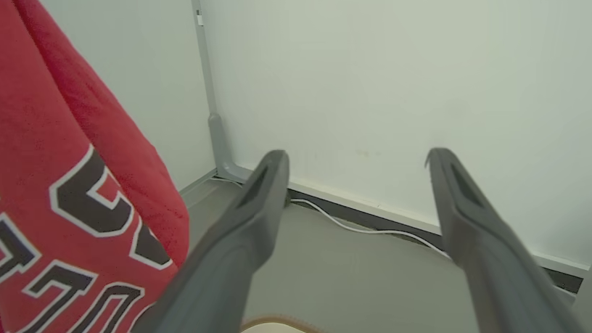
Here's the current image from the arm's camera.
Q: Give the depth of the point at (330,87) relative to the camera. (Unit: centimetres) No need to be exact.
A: The camera is 73 centimetres from the point at (330,87).
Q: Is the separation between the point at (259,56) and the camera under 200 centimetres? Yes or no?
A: yes
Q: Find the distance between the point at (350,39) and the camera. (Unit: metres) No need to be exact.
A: The depth is 0.65 metres.
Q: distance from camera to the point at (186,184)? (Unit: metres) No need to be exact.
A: Roughly 0.91 metres.
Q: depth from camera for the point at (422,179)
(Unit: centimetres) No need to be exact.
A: Depth: 71 centimetres.
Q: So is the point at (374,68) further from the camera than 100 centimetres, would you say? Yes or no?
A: no
